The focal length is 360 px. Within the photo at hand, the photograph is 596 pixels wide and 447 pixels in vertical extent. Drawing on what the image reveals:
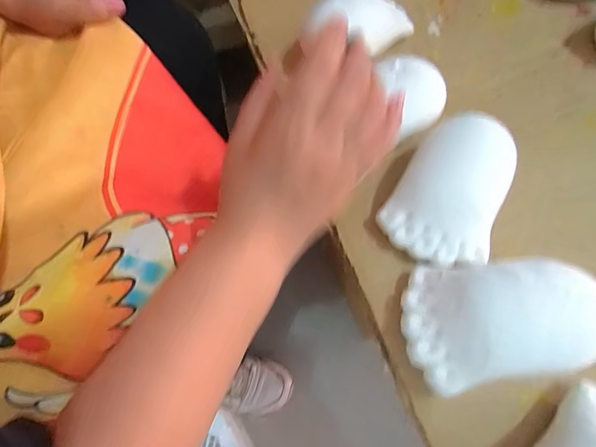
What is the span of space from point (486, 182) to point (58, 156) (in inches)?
13.15

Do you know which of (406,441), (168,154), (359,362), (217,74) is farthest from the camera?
(217,74)

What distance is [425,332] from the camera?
0.236 m

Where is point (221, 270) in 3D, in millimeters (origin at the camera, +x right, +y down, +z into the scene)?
(-48, 30, 229)

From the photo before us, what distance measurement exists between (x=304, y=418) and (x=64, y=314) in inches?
18.84

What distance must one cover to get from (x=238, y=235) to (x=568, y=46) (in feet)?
1.299

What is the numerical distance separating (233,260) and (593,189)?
30.3 centimetres

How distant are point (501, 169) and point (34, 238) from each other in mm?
341

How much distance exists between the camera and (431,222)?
10.29 inches

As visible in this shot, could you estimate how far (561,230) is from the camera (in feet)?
0.973

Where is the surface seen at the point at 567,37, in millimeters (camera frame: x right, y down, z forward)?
(281, -193, 379)

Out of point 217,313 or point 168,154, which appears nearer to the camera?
point 217,313

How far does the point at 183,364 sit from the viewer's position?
0.215 metres

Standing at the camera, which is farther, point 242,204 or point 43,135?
point 43,135

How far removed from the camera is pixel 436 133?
0.922ft

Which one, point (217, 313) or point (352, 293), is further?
point (352, 293)

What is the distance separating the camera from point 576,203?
0.994 ft

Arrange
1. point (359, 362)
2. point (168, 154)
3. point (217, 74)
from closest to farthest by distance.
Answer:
point (168, 154) < point (359, 362) < point (217, 74)

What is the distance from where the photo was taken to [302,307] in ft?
2.271

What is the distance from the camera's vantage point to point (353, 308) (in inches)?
26.57

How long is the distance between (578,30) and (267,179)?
390mm

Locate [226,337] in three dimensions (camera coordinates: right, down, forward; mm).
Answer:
(-44, 70, 224)

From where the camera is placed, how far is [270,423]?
23.53 inches
